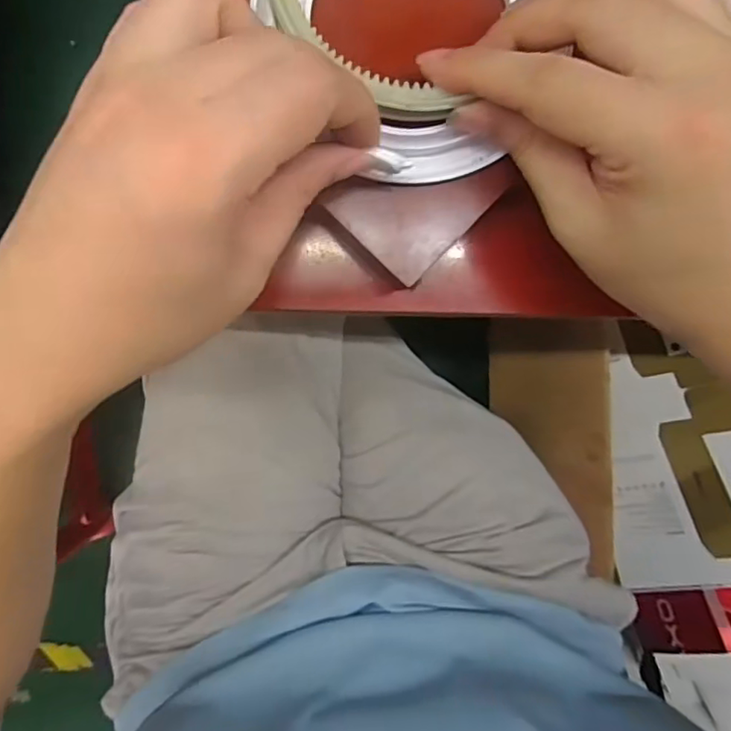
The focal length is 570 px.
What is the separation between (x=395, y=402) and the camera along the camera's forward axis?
0.49m

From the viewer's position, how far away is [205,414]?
1.382ft

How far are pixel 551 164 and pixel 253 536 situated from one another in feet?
1.15

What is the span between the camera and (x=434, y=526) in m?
0.47

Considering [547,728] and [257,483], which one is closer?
[547,728]

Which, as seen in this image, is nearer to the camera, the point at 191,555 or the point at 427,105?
the point at 427,105

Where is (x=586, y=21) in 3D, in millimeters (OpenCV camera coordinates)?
(72, -114, 184)

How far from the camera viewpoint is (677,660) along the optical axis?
729 millimetres

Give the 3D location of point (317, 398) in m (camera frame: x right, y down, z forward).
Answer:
(-0.040, 0.023, 0.459)

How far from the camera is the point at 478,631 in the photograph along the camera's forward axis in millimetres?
430

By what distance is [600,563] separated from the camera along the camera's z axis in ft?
2.65

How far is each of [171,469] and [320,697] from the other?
17.8 cm

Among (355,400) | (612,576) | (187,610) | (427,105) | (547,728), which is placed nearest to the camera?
(427,105)

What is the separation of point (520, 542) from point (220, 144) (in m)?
0.41

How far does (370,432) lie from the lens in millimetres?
495

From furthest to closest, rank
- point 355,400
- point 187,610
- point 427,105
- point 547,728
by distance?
1. point 355,400
2. point 187,610
3. point 547,728
4. point 427,105

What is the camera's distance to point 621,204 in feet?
0.64

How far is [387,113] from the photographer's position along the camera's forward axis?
0.22 m

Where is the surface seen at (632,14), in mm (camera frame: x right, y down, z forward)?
(84, -112, 179)

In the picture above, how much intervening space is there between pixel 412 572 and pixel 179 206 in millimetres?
371

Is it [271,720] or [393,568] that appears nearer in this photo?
[271,720]

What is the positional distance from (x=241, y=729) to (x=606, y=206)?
1.145 ft

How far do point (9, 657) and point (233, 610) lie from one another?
198 millimetres
